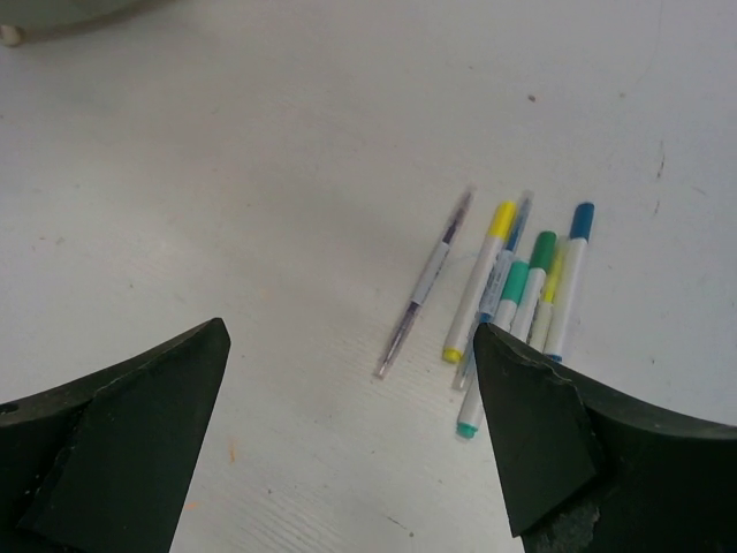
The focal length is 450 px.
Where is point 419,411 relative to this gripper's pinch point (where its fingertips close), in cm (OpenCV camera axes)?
(3.9, 6.6, 14.1)

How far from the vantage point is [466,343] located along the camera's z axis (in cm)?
30.1

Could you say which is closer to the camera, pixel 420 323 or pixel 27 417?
pixel 27 417

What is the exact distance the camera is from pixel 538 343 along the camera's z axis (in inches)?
11.71

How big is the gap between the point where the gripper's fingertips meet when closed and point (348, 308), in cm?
16.1

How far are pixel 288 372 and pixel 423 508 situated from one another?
0.390ft

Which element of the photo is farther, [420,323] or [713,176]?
[713,176]

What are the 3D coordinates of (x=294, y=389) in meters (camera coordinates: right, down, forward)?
(-0.049, 0.070, 0.294)

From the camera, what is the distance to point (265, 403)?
0.958 ft

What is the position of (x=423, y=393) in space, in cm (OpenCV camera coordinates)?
(3.5, 7.2, 29.4)

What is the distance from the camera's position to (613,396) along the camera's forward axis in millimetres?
88

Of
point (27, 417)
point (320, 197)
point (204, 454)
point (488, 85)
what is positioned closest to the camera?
point (27, 417)

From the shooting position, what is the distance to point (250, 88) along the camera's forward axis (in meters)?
0.362

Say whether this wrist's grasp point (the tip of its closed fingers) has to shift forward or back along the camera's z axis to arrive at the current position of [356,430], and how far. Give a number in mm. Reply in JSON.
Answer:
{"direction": "forward", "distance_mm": 138}

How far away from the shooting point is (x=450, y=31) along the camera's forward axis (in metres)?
0.378

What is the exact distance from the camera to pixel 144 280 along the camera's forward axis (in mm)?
317

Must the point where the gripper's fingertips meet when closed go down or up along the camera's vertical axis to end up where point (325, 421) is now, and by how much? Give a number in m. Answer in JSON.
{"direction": "down", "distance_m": 0.072}

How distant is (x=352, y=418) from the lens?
0.949 ft

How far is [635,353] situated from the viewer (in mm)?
300

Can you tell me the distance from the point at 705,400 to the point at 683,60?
0.275m

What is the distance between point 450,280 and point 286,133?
0.561 feet

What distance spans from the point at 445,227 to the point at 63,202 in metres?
0.284

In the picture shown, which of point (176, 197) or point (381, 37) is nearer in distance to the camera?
point (176, 197)

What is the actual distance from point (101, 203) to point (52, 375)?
0.127 m

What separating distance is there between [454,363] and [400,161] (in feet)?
0.509

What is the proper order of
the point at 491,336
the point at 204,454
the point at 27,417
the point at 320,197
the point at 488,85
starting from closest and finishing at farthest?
the point at 27,417 < the point at 491,336 < the point at 204,454 < the point at 320,197 < the point at 488,85

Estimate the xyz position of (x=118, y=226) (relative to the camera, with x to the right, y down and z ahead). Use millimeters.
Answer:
(-184, -42, 329)
